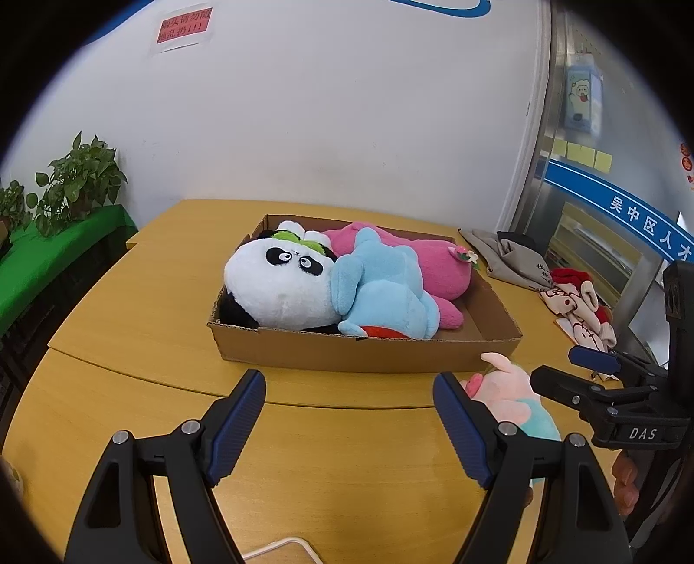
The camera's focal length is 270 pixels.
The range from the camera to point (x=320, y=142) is 0.770 m.
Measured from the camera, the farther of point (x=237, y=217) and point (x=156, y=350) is point (x=237, y=217).
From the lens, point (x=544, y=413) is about 0.210 m away.
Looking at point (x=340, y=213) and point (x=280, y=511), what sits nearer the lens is point (x=280, y=511).
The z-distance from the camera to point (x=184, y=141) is 0.691 m.
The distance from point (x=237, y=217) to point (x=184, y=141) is 0.415 m.
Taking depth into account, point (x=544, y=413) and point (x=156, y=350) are 0.495 m apart.
